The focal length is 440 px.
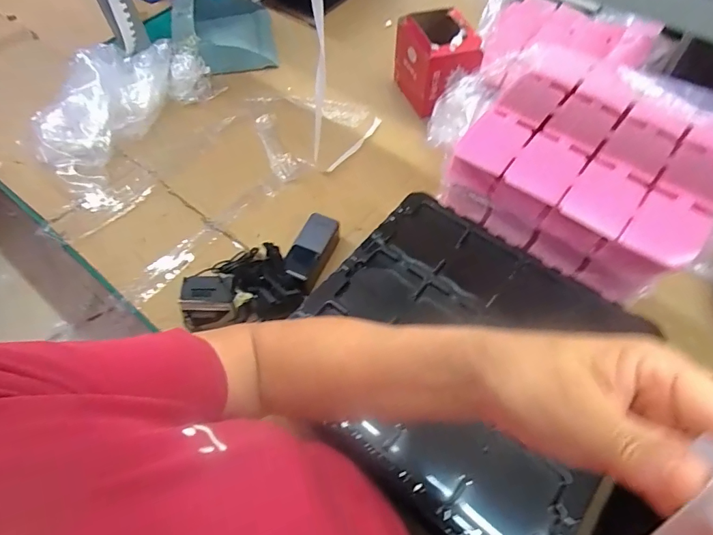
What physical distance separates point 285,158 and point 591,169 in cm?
53.2

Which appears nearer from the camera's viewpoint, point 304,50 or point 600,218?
point 600,218

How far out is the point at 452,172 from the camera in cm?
67.6

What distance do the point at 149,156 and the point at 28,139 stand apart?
22.9 cm

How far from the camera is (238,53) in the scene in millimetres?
1000

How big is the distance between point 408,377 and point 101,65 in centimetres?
99.3

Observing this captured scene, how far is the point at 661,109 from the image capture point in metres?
0.627

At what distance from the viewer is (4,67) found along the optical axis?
41.13 inches

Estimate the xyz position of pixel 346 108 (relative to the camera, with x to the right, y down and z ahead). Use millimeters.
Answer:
(-23, -350, 959)

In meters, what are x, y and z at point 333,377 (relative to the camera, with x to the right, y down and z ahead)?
(-0.016, 0.076, 0.300)

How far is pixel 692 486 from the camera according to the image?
0.130m

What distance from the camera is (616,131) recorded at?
2.005 feet

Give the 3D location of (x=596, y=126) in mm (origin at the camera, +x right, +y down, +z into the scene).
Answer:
(340, -199, 615)

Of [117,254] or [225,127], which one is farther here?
[225,127]

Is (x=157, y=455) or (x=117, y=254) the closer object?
(x=157, y=455)

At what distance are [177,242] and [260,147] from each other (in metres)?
0.260

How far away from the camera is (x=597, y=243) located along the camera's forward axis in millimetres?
580

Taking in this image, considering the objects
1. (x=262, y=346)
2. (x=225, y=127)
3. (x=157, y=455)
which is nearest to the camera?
(x=157, y=455)

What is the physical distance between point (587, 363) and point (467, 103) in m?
0.663

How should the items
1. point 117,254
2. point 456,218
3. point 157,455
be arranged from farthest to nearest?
point 117,254
point 456,218
point 157,455

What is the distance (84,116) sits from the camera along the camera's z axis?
0.858 metres

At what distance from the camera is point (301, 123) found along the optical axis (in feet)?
3.016

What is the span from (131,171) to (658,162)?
88.7 centimetres
